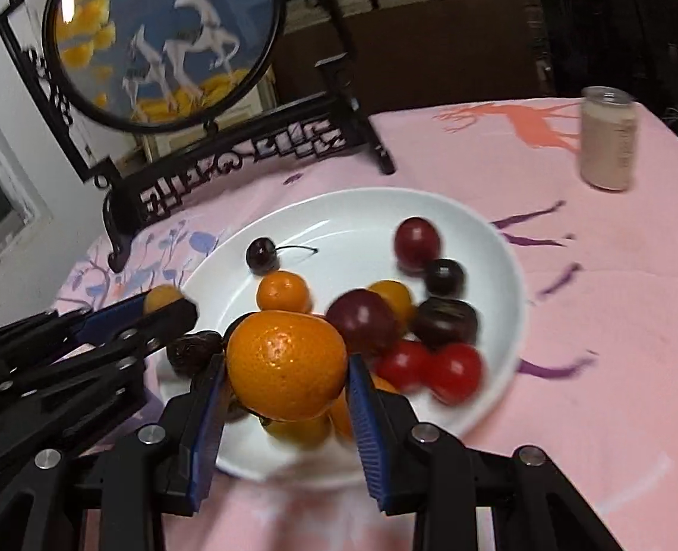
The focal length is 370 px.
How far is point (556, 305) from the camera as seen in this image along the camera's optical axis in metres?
0.220

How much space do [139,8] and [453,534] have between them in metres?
0.502

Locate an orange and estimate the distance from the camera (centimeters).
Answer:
(286, 365), 10.7 centimeters

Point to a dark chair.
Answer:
[652, 38]

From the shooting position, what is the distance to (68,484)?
2.14 inches

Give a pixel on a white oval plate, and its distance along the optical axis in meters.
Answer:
[354,216], 0.329 meters

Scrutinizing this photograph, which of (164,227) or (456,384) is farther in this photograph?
(164,227)

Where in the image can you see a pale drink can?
[609, 146]

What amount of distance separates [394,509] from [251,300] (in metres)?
0.248

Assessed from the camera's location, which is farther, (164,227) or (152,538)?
(164,227)

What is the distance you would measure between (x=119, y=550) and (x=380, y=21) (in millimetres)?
1177

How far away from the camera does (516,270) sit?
21.3 centimetres

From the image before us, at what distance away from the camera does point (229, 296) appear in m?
0.303

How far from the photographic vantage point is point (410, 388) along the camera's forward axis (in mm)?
189

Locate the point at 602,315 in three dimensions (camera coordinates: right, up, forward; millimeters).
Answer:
(180, -27, 200)

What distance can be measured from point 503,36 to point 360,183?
0.822 meters

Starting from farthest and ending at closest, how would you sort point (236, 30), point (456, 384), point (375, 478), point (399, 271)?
point (236, 30)
point (399, 271)
point (456, 384)
point (375, 478)

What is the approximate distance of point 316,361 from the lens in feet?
0.361

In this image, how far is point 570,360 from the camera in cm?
18.9

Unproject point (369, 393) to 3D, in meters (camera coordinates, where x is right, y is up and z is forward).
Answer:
(0.009, -0.033, 0.100)

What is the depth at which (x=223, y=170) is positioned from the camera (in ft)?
1.505

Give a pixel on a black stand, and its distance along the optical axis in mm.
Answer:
[170,20], 318 mm

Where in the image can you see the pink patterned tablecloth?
[652,359]
